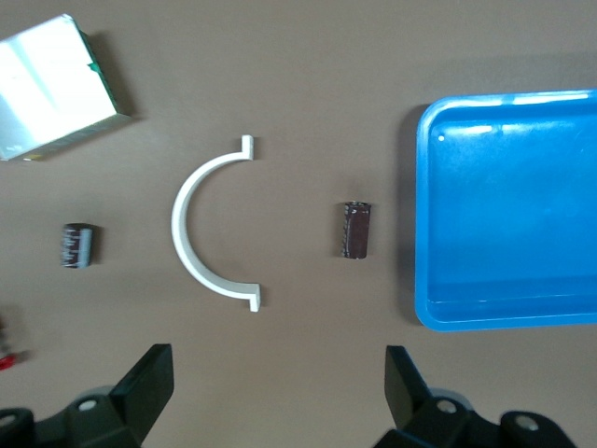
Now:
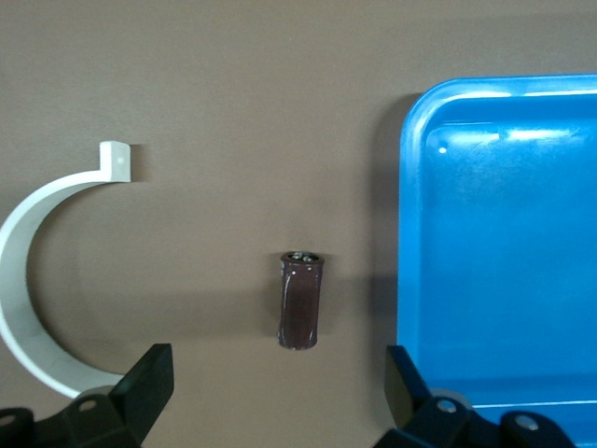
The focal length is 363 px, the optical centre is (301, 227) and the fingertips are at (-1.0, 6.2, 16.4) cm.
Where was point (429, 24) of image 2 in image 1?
[433, 63]
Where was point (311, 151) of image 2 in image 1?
[361, 140]
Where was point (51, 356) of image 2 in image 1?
[202, 269]
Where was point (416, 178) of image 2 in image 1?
[426, 156]
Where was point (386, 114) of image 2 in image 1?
[407, 117]
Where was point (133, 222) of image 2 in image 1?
[253, 185]
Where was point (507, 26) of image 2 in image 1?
[480, 63]
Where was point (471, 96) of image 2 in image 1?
[458, 106]
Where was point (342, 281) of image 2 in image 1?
[381, 220]
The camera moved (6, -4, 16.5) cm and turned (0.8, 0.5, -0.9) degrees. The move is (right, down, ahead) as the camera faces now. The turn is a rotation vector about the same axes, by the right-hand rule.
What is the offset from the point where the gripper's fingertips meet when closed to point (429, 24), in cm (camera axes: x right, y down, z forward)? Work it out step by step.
Match in image 1: (433, 63)
Lens distortion: small
Corrected for the turn = (433, 63) rotated by (-0.8, -0.5, 0.9) degrees = (431, 72)
Disparity in y = 72 - 24 = 48 px
Pixels from centre = 72 - 227 = -155 px
Depth = (focal length × move down - pixels from centre × move ahead) / disparity = (363 × (-4) - (-155) × 16.5) / 48 = (-1452 - (-2557.5)) / 48 = 1105.5 / 48 = 23.0 cm
Right of the camera ≈ 8.2 cm
Down from the camera ≈ -13.0 cm
Offset = (right, down, depth) - fingertips = (8.2, -13.0, 23.0) - (-1.0, 6.2, 16.4) = (9.2, -19.2, 6.6) cm
Between the fingers? no
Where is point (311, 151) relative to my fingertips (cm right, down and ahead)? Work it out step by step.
Match in image 1: (361, 140)
Lens distortion: small
Corrected for the turn = (361, 140) rotated by (-0.8, -0.5, 0.9) degrees = (359, 146)
Disparity in x = 359 - 311 = 48 px
Pixels from centre = 359 - 301 = 58 px
Depth = (focal length × move right - pixels from centre × move ahead) / disparity = (363 × 6 - 58 × 16.5) / 48 = (2178 - 957) / 48 = 1221 / 48 = 25.4 cm
Right of the camera = (x - centre x) × depth / focal length = (311 - 301) × 25.4 / 363 = 0.7 cm
Down from the camera = (y - centre y) × depth / focal length = (151 - 227) × 25.4 / 363 = -5.3 cm
Offset = (right, down, depth) - fingertips = (0.7, -5.3, 25.4) - (-1.0, 6.2, 16.4) = (1.7, -11.5, 9.0) cm
Between the fingers? no
